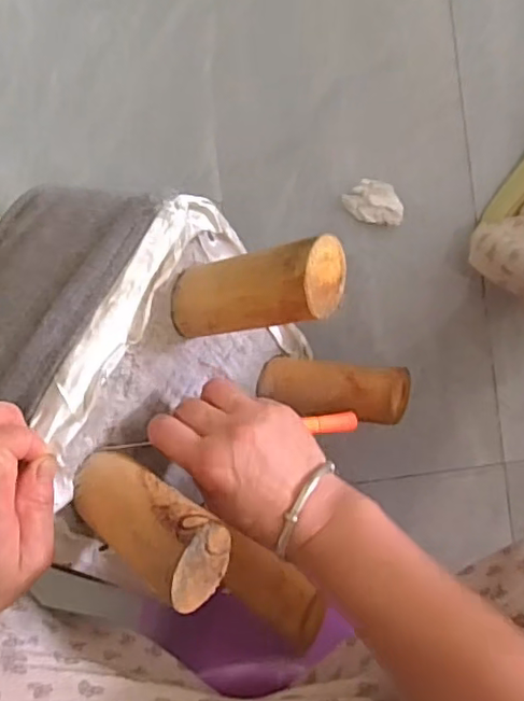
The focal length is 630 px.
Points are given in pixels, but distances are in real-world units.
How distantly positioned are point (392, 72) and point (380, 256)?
18.1 centimetres

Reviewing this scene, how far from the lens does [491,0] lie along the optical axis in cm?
60.9

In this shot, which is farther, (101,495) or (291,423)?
(291,423)

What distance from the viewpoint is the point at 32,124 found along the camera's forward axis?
658 mm

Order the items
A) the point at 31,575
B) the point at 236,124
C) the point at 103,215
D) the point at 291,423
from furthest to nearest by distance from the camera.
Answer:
the point at 236,124, the point at 103,215, the point at 291,423, the point at 31,575

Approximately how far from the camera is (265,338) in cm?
52.7

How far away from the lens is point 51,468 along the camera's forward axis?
34.3 cm

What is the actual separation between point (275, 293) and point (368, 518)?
0.139 metres

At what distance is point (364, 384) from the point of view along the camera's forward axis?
0.505 m

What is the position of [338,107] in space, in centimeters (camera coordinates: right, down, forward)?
(7.7, -24.6, 63.5)

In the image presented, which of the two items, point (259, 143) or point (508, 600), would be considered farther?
point (259, 143)

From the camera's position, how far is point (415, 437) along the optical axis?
2.262ft

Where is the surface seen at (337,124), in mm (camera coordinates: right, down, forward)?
(76, -229, 638)

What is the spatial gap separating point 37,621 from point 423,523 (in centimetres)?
44.3

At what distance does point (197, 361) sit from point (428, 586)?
0.219 metres

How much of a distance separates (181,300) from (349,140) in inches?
12.59

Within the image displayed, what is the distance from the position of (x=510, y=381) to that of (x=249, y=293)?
16.08 inches

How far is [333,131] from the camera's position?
2.099 ft

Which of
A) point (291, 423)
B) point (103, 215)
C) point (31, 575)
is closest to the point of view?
point (31, 575)

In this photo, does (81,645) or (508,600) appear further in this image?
(81,645)

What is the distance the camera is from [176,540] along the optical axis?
31.2 centimetres

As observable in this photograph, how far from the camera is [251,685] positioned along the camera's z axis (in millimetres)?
446

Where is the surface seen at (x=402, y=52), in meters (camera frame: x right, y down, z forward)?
(0.139, -0.295, 0.623)
